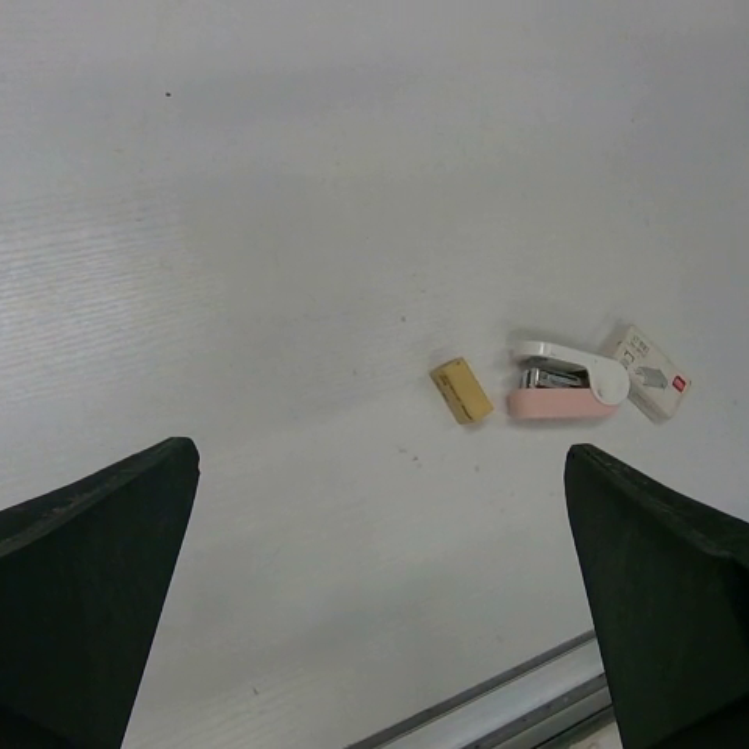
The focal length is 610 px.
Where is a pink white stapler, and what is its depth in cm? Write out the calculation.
Pixel: (567, 383)
Opposite edges: (521, 379), (628, 379)
Size in pixels = 628 − 521 = 107 px
Actual size ≈ 5.9 cm
Depth = focal length × actual size / size in pixels = 610 × 5.9 / 107 = 33.6 cm
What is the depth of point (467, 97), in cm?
35.1
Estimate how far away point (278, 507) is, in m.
0.288
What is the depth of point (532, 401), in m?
0.318
